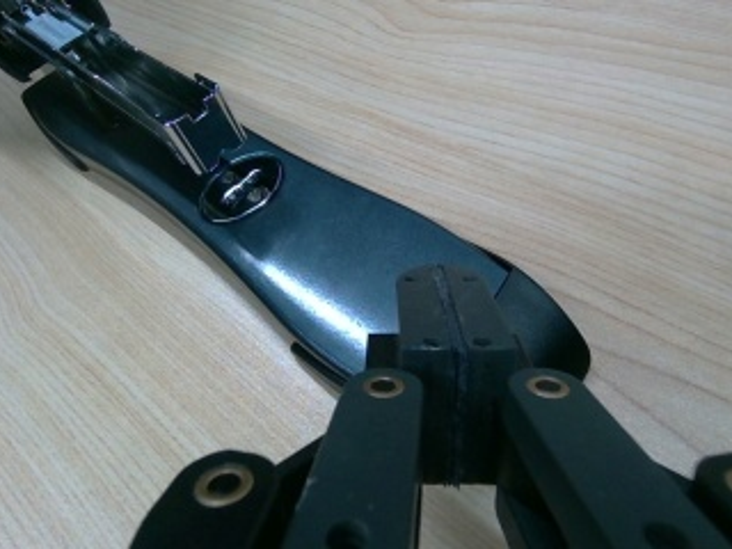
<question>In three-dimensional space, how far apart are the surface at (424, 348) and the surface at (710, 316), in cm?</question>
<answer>approximately 8.6 cm</answer>
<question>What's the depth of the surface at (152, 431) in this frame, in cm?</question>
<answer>approximately 13.3 cm</answer>
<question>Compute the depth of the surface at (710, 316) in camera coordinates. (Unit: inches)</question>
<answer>approximately 4.5 in</answer>
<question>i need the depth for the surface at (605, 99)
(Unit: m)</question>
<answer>approximately 0.161 m</answer>
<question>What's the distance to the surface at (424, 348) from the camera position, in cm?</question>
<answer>approximately 7.2 cm</answer>
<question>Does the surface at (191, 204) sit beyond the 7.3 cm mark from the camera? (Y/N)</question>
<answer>Y</answer>
